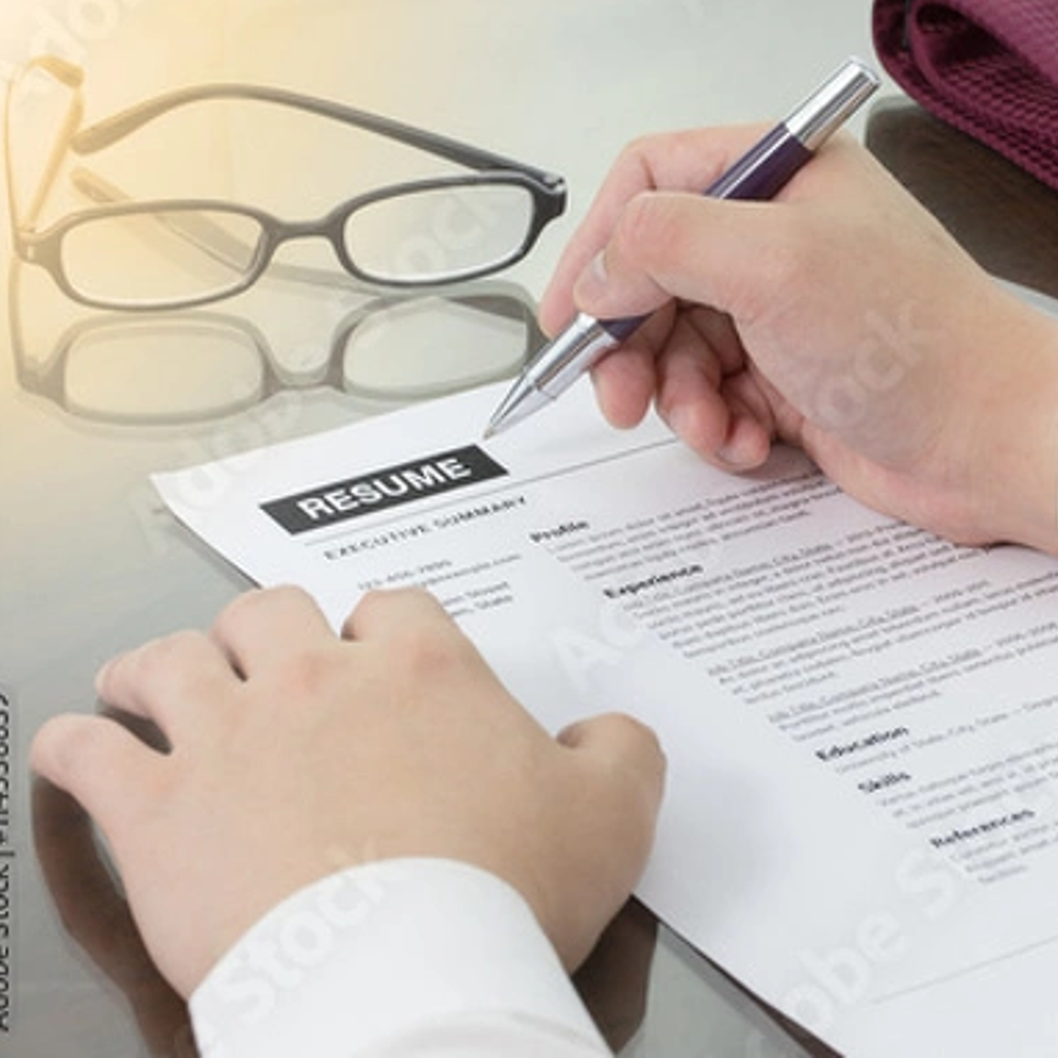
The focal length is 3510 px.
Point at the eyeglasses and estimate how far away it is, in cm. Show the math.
Position in the image: (245, 234)
Edges: (12, 189), (549, 222)
Size in the image = sqrt((549 - 12)^2 + (222 - 189)^2) = 538 px
Real size: about 14.3 cm
Distance = focal length * real size / size in the image = 3510 * 14.3 / 538 = 93.3 cm
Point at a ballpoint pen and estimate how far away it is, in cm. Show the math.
Position in the image: (729, 186)
Edges: (486, 436), (868, 70)
Size in the image = sqrt((868 - 486)^2 + (436 - 70)^2) = 529 px
Real size: about 12.9 cm
Distance = focal length * real size / size in the image = 3510 * 12.9 / 529 = 85.6 cm
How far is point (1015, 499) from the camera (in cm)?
82.1
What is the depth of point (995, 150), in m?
0.990
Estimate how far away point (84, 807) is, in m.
0.728
